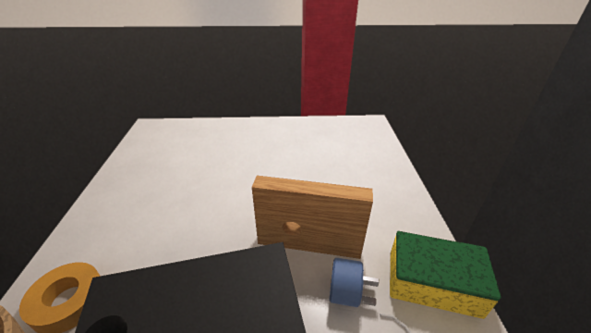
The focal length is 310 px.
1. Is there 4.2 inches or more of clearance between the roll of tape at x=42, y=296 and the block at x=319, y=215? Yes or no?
Yes.
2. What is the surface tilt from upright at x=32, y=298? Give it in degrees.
90 degrees.
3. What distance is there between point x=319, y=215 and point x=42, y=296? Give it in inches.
11.3 inches.
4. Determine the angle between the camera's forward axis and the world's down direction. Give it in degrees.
52 degrees.
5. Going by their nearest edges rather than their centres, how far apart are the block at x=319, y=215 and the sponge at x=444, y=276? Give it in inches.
1.3 inches.
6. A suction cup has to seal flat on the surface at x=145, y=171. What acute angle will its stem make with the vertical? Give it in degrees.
0 degrees.
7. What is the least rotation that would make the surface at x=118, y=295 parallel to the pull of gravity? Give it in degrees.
90 degrees.
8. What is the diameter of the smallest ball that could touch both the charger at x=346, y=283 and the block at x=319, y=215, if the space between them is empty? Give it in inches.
0.9 inches.
